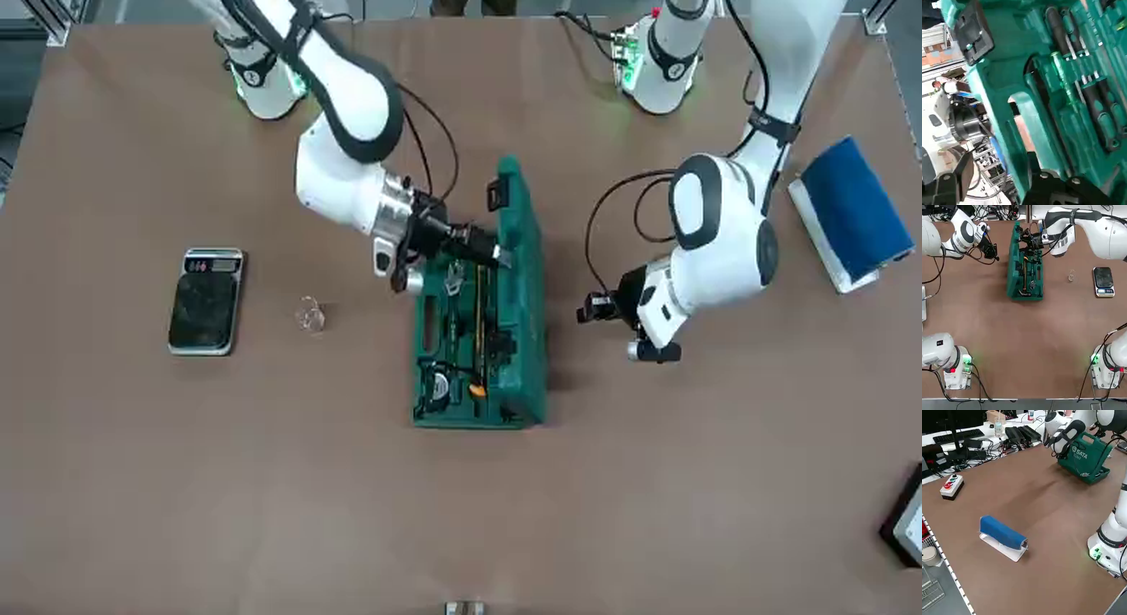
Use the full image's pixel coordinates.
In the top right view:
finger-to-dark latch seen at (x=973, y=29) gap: 4.4 inches
